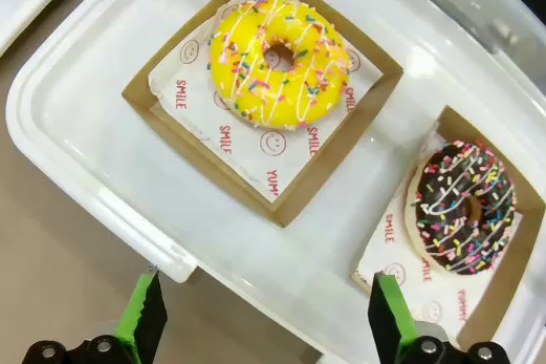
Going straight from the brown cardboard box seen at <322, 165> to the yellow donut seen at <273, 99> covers 54 millimetres.
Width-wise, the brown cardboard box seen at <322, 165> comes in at 135 millimetres.
